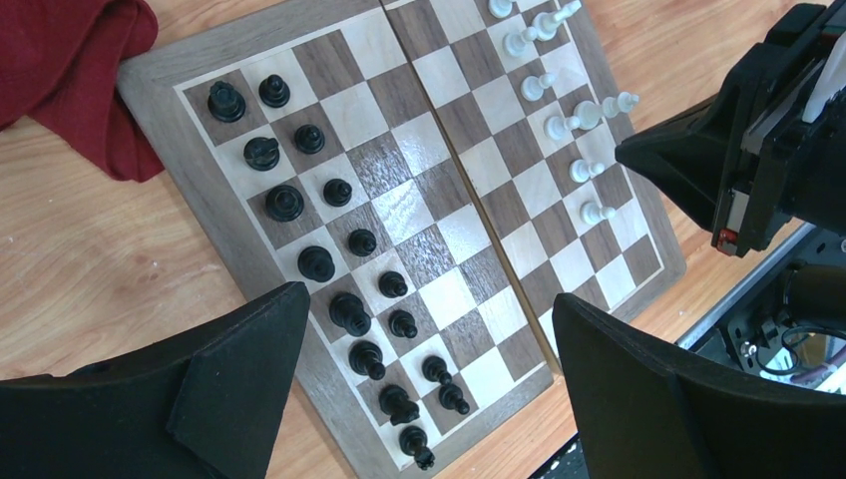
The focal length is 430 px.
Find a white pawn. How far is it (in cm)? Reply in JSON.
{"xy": [536, 84], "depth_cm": 27.9}
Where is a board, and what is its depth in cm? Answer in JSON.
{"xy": [356, 92], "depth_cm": 24.4}
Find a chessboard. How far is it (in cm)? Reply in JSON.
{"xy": [353, 172], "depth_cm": 24.6}
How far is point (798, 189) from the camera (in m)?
0.175
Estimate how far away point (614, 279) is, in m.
0.318
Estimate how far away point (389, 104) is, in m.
0.251
